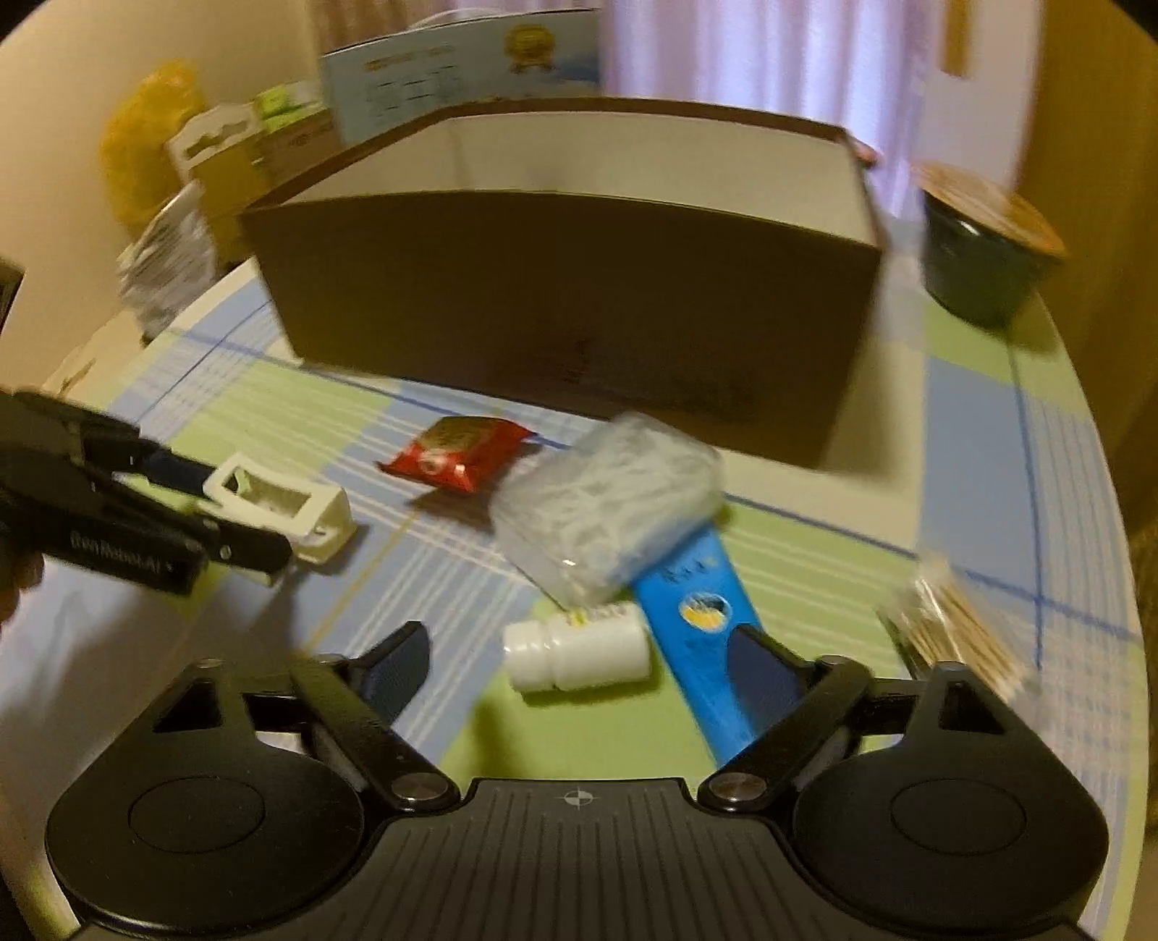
Given the small white bottle and the brown open box, the farther one from the lens is the brown open box.
Lengthwise, the small white bottle comes in at around 49 mm.
Comparing the red packet and the blue tube, the smaller distance from the camera belongs to the blue tube.
The image puts the wooden lid at a depth of 281 mm.
